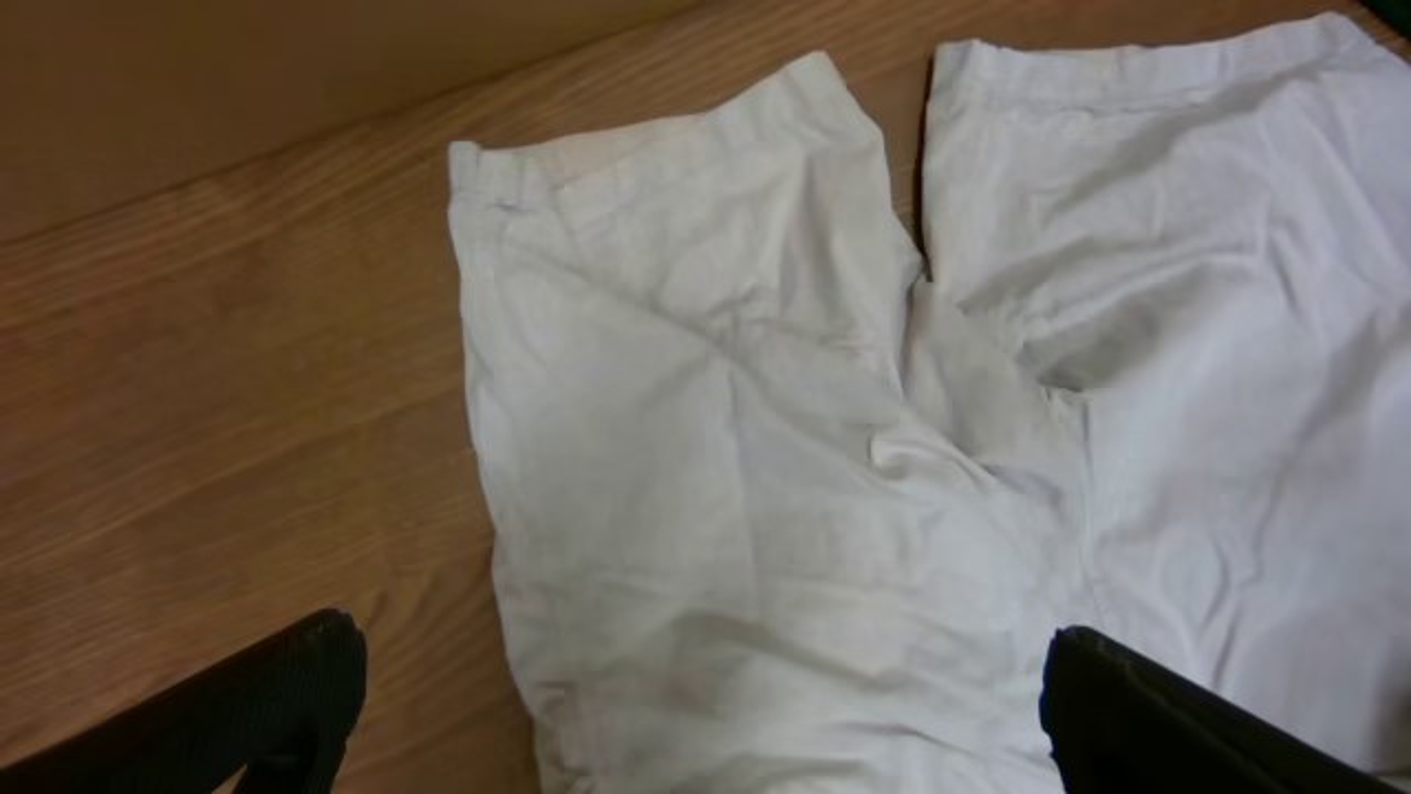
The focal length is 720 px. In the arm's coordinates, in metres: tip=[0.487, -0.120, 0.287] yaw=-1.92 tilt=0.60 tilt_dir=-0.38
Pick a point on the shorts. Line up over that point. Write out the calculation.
Shorts: pixel (849, 470)
Where the gripper would land: (692, 540)
Gap right in the picture ≈ 0.086 m
Gap up in the picture ≈ 0.039 m
Picture right, in the arm's axes = (cos(yaw), sin(yaw)) = (cos(-1.92), sin(-1.92)) = (-0.342, -0.940)
Picture up, in the arm's axes = (-sin(yaw), cos(yaw)) = (0.940, -0.342)
Move = gap right × picture right + gap up × picture up = 0.086 × (-0.342, -0.940) + 0.039 × (0.940, -0.342) = (0.007, -0.094) m
Goal = tip + move = (0.487, -0.120) + (0.007, -0.094) = (0.494, -0.214) m
Length of the move = √(0.007² + (-0.094)²) = 0.094 m
Lined up already (within 0.02 m)? 0.094 ≥ 0.02, so no
